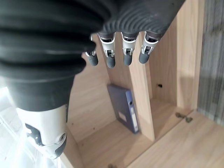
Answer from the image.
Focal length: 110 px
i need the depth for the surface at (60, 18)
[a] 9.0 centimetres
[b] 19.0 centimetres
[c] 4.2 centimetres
c
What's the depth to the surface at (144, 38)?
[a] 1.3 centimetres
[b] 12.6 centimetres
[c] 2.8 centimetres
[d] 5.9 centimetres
b
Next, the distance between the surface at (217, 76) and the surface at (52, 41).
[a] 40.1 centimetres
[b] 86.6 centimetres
b
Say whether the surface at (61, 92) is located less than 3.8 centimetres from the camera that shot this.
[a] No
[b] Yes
a
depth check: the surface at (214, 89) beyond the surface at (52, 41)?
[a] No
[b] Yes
b
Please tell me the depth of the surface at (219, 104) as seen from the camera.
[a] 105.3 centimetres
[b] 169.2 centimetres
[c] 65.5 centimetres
c
